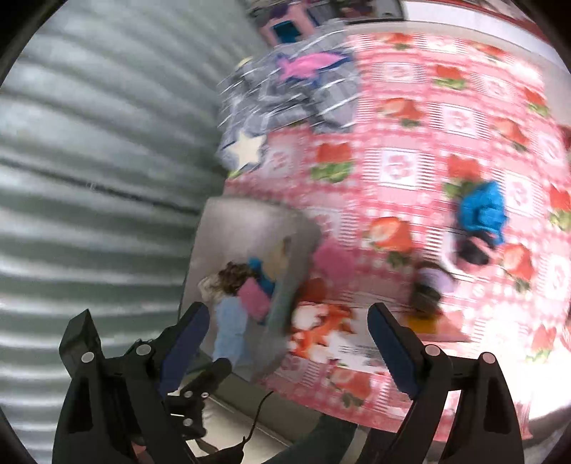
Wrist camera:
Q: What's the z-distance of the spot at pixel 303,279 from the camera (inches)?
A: 14.1 inches.
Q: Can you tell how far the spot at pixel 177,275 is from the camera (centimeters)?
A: 85.7 centimeters.
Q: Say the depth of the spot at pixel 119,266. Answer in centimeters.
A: 61.4 centimeters.
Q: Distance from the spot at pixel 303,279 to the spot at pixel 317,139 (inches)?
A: 10.7 inches.
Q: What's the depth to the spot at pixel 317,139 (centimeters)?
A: 40.0 centimeters.
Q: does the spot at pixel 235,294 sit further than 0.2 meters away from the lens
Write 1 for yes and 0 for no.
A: 1
